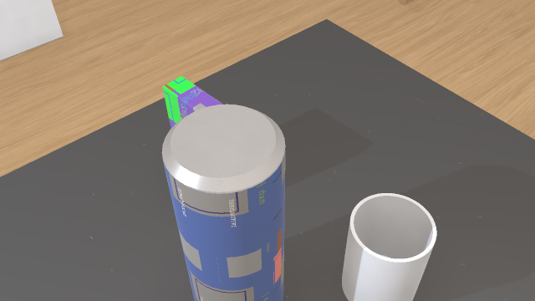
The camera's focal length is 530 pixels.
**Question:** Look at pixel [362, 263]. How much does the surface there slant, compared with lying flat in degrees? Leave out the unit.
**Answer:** 90

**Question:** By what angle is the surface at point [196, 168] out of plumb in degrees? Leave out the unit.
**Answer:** 90

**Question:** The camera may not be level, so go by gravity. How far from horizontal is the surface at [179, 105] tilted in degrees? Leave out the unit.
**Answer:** 90

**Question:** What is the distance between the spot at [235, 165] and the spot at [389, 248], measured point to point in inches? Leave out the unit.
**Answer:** 6

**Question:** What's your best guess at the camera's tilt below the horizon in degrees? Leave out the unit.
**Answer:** 45

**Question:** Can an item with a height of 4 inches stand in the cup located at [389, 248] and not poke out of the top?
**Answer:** nope

